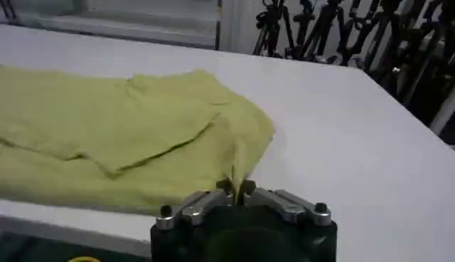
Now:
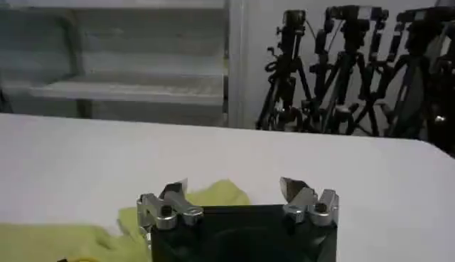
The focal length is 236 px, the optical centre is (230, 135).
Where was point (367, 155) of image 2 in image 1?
[311, 72]
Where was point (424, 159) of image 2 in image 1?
[349, 77]
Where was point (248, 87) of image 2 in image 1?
[241, 36]
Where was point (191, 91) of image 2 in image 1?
[188, 32]
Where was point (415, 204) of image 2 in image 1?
[325, 92]
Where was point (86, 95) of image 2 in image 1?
[93, 28]
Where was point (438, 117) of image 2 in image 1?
[394, 69]
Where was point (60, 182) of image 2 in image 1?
[97, 67]
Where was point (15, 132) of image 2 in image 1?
[52, 41]
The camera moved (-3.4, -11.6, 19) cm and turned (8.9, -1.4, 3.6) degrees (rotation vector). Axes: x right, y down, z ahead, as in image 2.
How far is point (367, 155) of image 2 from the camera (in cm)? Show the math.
Same point in image 1: (311, 72)
Lens distortion: small
Corrected for the turn = (311, 72) rotated by (-8.9, 1.4, -3.6) degrees = (312, 105)
Shift in x = 312 - 367 = -55 px
Pixels from centre = 312 - 230 = 82 px
Depth = (focal length * move right - pixels from centre * move ahead) / shift = (236 * (-3.4) - 82 * 19) / (-55) = (-802.4 - 1558) / (-55) = -2360.4 / (-55) = 42.9 cm
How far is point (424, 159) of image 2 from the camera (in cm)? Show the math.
Same point in image 1: (349, 77)
Lens distortion: small
Corrected for the turn = (349, 77) rotated by (-8.9, 1.4, -3.6) degrees = (350, 107)
Shift in x = 350 - 424 = -74 px
Pixels from centre = 350 - 230 = 120 px
Depth = (focal length * move right - pixels from centre * move ahead) / shift = (236 * (-3.4) - 120 * 19) / (-74) = (-802.4 - 2280) / (-74) = -3082.4 / (-74) = 41.7 cm
